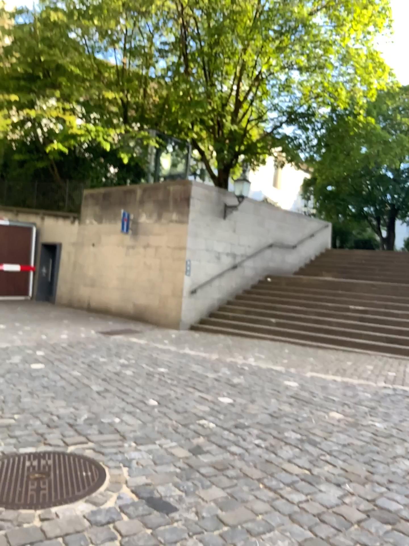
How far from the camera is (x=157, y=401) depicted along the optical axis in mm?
4656

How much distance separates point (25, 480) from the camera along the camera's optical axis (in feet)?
8.75

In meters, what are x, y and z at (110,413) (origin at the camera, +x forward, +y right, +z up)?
(4.15, -0.84, -1.33)

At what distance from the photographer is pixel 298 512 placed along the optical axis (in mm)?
2559

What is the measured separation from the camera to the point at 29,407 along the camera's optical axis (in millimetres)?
4180

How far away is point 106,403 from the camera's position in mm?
4465

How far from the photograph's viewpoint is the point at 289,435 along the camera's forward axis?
3826 millimetres

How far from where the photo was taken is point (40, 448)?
3266 mm

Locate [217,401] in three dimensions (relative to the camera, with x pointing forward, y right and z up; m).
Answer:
(4.78, 0.14, -1.39)

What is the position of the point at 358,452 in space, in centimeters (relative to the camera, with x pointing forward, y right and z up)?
(353, 119, -142)

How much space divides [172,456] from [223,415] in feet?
3.67

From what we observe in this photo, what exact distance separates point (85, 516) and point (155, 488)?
52 centimetres

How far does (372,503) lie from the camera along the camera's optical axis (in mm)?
2707

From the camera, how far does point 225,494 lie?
8.89ft
